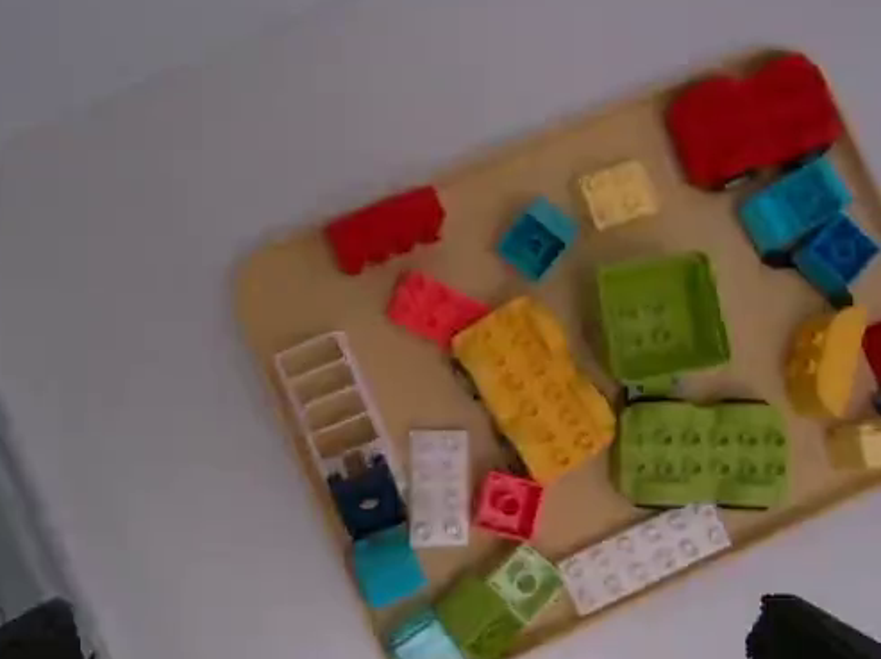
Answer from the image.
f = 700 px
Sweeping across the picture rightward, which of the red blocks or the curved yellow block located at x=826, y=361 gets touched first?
The red blocks
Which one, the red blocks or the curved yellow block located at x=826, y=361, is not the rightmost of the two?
The red blocks
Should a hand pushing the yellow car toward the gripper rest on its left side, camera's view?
No
